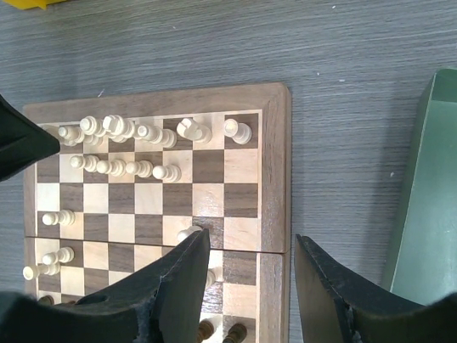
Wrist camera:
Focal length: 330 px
Regarding the picture, is the chessboard at (x=231, y=191) down or up from the dark pawn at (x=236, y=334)?
a: up b: down
a
Is rightward gripper motion going to take it away from the chessboard at (x=231, y=191)?
a: No b: Yes
b
Would the gripper fingertips overshoot the chessboard at (x=231, y=191) given a forward move of 0.08 meters?
a: Yes b: No
b
which way from the dark pawn is the gripper in the image, left or right?
a: left b: right
b
Hey, if I nudge the gripper 0.03 meters forward, are the fingertips going to end up past the dark pawn?
a: Yes b: No
a
